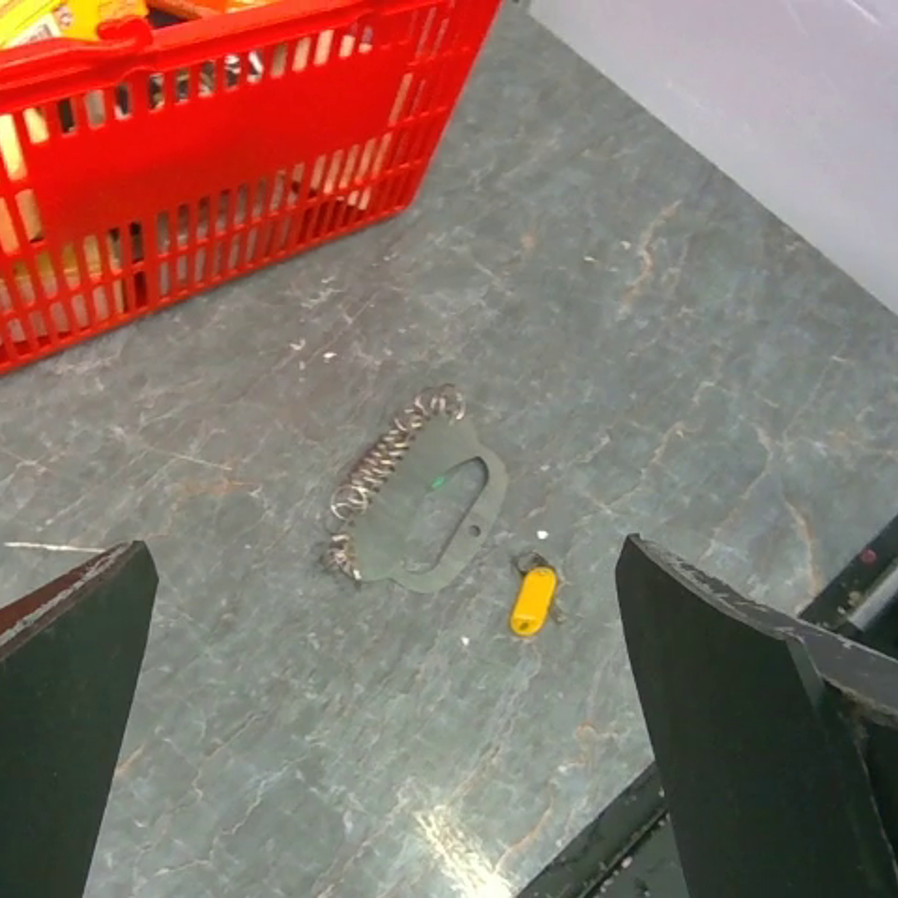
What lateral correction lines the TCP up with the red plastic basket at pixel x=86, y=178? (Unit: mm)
165 left
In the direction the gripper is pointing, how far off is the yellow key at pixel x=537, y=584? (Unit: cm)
18.6
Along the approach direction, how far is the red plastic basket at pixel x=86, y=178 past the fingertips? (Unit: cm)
31.5
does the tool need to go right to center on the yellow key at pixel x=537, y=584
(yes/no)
Yes.
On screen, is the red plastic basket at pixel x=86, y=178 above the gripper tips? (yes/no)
Yes.
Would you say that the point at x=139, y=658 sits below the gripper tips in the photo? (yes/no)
Yes.
